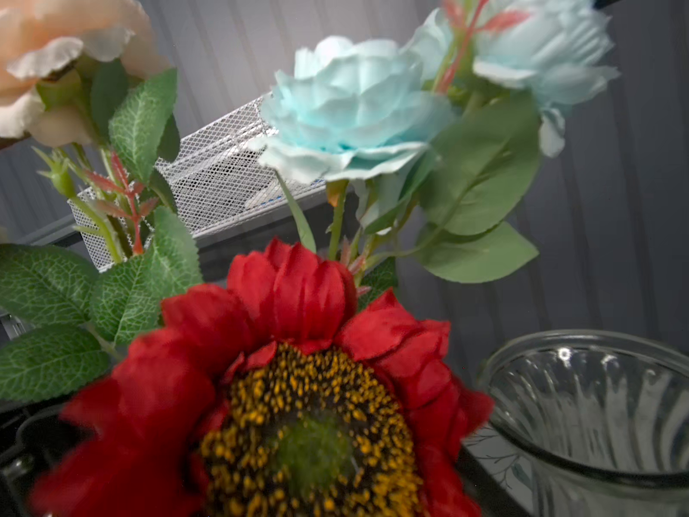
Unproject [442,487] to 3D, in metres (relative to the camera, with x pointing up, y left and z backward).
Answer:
(-0.048, -0.022, -0.070)

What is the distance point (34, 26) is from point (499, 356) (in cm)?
26.0

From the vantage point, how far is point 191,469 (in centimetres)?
5.8

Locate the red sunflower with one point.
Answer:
[303, 416]

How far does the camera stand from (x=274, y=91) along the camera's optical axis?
0.313 ft

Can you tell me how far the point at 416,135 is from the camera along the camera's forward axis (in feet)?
0.32

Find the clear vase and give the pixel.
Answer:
[608,403]

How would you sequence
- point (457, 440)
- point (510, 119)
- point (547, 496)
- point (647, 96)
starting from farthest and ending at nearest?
1. point (647, 96)
2. point (547, 496)
3. point (510, 119)
4. point (457, 440)

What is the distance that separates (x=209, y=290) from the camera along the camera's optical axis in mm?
71

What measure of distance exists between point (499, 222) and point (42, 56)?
0.17 metres

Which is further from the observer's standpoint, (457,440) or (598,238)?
(598,238)

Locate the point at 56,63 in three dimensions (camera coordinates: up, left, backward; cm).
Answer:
(6.2, 9.8, -8.5)

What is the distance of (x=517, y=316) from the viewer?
0.44 metres

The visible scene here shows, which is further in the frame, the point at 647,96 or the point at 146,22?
the point at 647,96

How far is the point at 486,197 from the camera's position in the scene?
4.48 inches

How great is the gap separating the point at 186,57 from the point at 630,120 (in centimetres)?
57.9

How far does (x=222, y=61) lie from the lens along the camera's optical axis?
1.326 ft

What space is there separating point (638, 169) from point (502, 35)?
404 millimetres

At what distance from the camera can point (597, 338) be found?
0.19 metres
